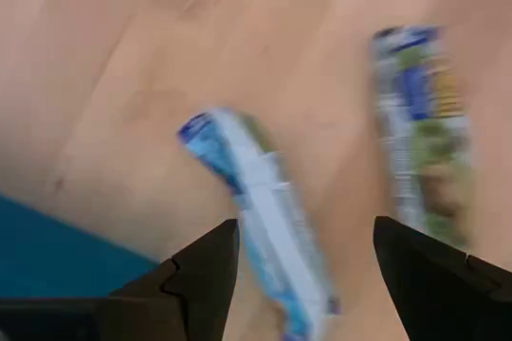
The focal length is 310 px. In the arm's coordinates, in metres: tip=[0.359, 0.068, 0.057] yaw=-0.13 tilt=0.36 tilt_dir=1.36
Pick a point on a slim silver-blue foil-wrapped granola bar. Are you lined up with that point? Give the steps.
Slim silver-blue foil-wrapped granola bar: at (259, 214)
Spot straight below the gripper: (294, 212)
Error right in the image ≈ -0.018 m
Error up in the image ≈ 0.000 m
Image right, in the arm's axes = (cos(yaw), sin(yaw)) = (cos(-0.13), sin(-0.13)) = (0.992, -0.130)
Image up, in the arm's axes = (-sin(yaw), cos(yaw)) = (0.130, 0.992)
Move = error right · image right + error up · image up = -0.018 · (0.992, -0.130) + 0.000 · (0.130, 0.992) = (-0.018, 0.002) m
Target = tip + move = (0.359, 0.068) + (-0.018, 0.002) = (0.341, 0.070) m
Length of the move = √((-0.018)² + 0.002²) = 0.018 m
Lined up (within 0.02 m)? 0.018 < 0.02, so yes
